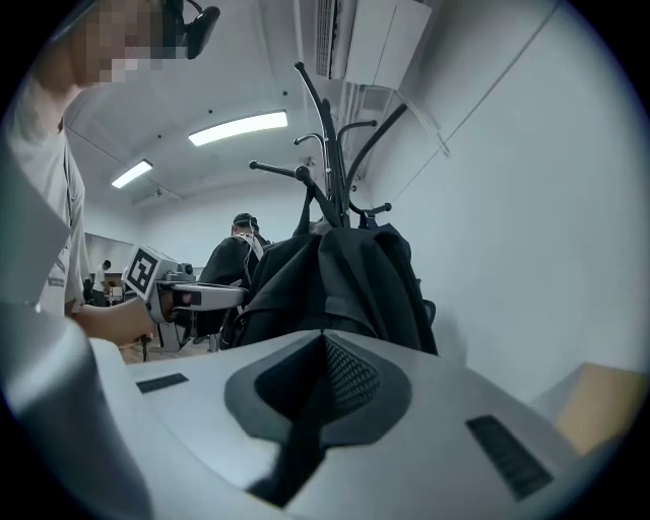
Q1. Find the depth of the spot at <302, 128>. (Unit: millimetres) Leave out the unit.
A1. 1820

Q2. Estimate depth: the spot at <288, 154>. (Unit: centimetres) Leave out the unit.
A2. 227.5

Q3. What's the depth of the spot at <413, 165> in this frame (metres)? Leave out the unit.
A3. 1.302

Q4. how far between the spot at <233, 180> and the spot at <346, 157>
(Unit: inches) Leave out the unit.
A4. 85.5

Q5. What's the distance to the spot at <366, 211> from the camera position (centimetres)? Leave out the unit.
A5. 32.6

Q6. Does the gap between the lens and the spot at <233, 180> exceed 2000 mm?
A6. Yes

